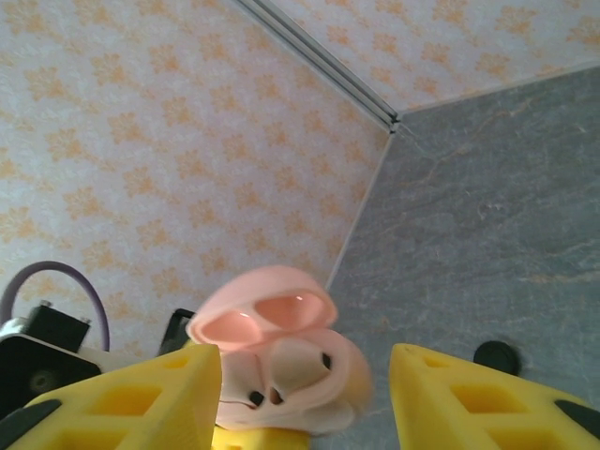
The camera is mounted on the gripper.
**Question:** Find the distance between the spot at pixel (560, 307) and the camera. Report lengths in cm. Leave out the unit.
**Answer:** 40.2

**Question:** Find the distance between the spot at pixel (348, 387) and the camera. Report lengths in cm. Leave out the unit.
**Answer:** 9.5

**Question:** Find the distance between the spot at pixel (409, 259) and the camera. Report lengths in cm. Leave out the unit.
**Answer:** 61.1

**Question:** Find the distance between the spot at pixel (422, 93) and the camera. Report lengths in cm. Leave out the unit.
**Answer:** 76.0

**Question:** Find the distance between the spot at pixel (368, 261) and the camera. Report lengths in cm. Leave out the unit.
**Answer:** 69.1

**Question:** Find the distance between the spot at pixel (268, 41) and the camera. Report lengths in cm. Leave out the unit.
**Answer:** 74.1

